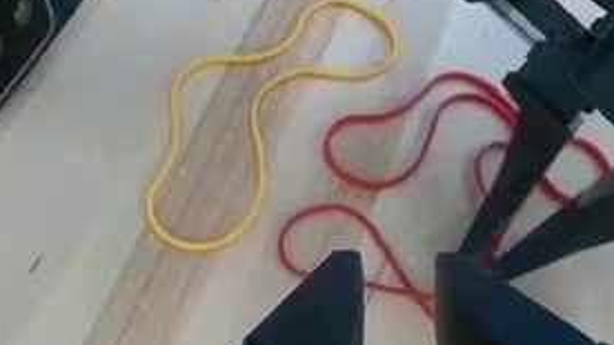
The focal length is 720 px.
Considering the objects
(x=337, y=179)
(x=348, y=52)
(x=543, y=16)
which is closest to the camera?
(x=543, y=16)

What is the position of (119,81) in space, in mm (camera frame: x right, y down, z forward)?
(-72, -35, 284)

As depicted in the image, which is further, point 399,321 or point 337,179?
point 337,179

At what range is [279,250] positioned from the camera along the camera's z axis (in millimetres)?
265

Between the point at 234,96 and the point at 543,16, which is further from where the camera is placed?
the point at 234,96

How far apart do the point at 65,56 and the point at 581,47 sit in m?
0.19

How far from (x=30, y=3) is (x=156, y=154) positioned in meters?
0.07

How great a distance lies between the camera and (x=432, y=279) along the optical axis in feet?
0.89

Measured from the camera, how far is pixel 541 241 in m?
0.26

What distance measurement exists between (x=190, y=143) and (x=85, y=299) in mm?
69

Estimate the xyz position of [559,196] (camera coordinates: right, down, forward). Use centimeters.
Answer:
(10.5, 1.0, 29.6)

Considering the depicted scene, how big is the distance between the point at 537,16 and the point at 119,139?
0.509ft

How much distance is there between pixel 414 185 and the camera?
0.940 feet

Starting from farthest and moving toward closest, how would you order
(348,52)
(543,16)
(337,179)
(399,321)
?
(348,52)
(337,179)
(399,321)
(543,16)

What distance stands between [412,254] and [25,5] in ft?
0.53

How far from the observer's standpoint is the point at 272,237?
0.27m

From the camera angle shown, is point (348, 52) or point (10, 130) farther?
point (348, 52)

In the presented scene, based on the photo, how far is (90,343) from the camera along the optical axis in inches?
9.42

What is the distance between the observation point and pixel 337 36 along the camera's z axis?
31.2 centimetres

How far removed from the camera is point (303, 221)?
0.891ft

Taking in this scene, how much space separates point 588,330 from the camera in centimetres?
27.2

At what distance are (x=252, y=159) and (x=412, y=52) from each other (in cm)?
9.0

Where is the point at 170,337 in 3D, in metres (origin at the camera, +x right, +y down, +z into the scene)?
(-0.045, 0.055, 0.245)
